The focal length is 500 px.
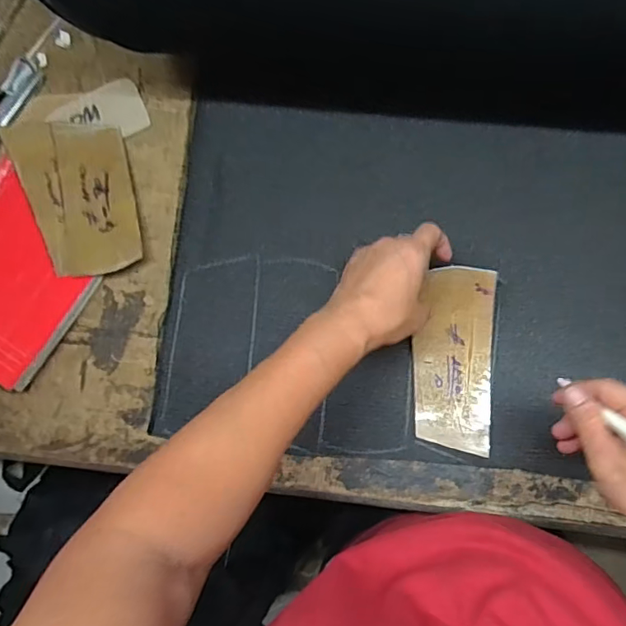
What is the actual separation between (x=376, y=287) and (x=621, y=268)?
243 millimetres

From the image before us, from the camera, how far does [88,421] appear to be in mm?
531

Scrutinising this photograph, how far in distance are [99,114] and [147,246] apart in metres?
0.145

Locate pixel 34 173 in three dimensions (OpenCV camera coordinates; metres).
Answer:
(-0.257, -0.125, 0.576)

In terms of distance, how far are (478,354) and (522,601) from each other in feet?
0.742

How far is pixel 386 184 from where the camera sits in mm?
487

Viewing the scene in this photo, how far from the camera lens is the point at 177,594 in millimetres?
276

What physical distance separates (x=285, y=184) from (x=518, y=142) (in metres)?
0.223

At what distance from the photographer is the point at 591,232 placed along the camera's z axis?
1.434 ft

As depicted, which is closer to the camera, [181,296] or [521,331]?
[521,331]

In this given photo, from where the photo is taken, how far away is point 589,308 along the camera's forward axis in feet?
1.377

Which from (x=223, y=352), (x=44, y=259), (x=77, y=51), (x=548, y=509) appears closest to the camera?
(x=548, y=509)

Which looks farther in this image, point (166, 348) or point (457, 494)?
point (166, 348)

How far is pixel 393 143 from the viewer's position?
49.4cm

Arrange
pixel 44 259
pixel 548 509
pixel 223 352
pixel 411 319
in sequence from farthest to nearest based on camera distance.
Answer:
pixel 44 259, pixel 223 352, pixel 548 509, pixel 411 319

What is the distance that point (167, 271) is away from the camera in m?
0.534

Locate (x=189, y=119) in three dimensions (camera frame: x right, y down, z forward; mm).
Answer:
(-110, -181, 561)

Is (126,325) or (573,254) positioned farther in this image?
(126,325)

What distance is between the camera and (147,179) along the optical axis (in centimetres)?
55.8

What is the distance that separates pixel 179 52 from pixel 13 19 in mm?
214

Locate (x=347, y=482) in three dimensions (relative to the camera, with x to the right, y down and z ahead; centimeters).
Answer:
(3.3, 15.8, 44.9)

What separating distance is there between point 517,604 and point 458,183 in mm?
366

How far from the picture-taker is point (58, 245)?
21.96 inches
